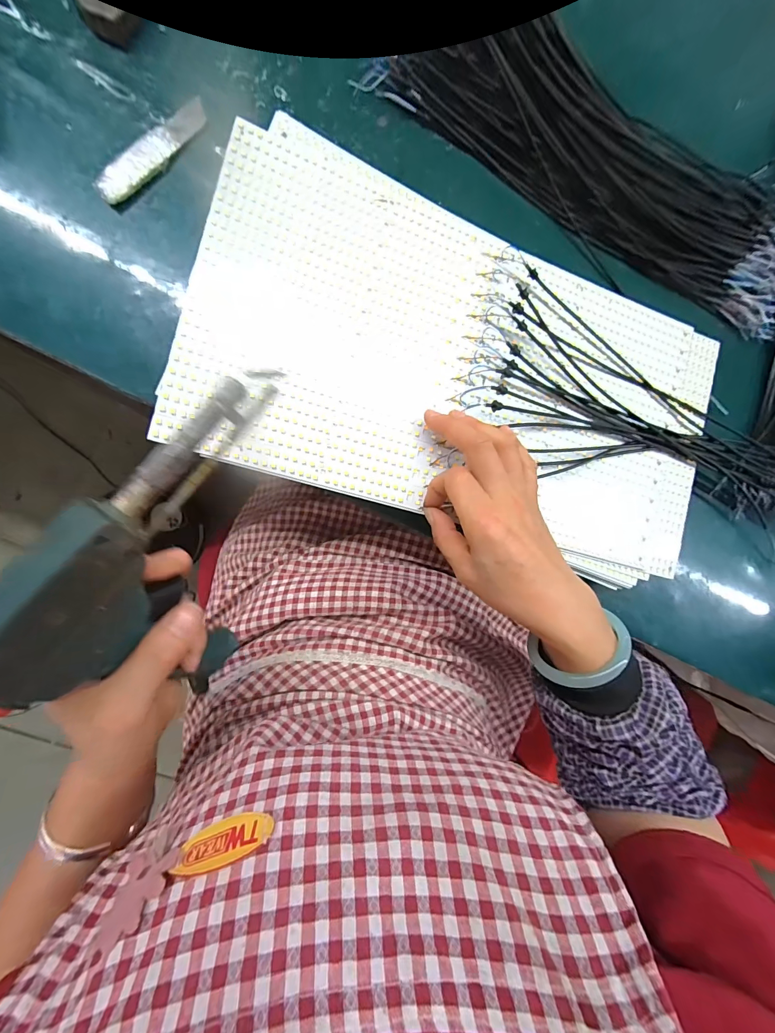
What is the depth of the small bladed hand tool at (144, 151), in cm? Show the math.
Edges: (100, 196), (204, 110)
Physical size across the view ~ 9.8 cm
Size in pixels = sqrt((204 - 100)**2 + (196 - 110)**2) = 135 px
Focal length ~ 370 px
Distance = focal length * physical size / size in pixels = 370 * 9.8 / 135 = 26.9 cm
